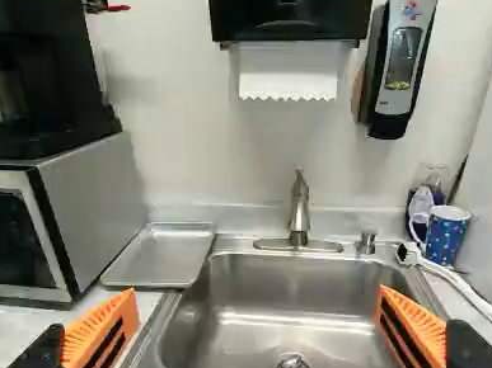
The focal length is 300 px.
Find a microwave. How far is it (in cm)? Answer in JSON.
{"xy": [37, 226], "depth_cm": 56.4}
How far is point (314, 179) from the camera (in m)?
0.906
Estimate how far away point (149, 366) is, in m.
0.536
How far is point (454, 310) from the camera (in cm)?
64.6
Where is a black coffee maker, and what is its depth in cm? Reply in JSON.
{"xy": [18, 89], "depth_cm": 60.8}
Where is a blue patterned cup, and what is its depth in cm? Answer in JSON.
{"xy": [448, 220], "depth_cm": 72.5}
